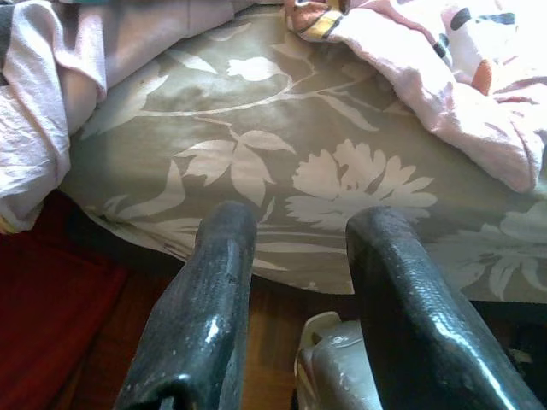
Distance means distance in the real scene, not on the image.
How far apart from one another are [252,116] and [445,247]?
20.0 centimetres

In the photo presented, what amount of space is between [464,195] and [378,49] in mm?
117

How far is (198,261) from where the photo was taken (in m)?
0.068

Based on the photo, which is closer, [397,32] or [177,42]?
[397,32]

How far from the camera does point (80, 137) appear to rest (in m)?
0.268

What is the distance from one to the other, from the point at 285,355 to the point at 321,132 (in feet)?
1.514

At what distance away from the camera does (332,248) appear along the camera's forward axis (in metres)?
0.312

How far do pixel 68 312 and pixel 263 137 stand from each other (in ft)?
1.570

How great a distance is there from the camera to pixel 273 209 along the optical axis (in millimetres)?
282

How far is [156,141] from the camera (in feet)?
0.879

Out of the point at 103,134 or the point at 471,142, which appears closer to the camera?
the point at 471,142

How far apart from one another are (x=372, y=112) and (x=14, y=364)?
1.882ft

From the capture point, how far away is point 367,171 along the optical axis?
25.1 cm

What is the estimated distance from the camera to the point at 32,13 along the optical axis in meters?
0.223

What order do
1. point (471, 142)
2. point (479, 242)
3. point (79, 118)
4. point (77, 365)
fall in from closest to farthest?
point (471, 142) → point (79, 118) → point (479, 242) → point (77, 365)

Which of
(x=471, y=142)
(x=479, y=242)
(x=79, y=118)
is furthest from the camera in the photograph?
(x=479, y=242)

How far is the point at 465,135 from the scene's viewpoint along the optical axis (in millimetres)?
216

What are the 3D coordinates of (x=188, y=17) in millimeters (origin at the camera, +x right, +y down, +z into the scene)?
(-64, -143, 265)

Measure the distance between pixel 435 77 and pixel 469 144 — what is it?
0.049m

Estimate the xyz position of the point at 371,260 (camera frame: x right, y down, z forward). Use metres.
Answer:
(0.023, 0.013, 0.079)

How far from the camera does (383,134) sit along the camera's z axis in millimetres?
244

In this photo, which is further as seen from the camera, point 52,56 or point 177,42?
point 177,42

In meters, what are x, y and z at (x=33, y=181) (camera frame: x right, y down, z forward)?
(-0.157, -0.014, 0.228)
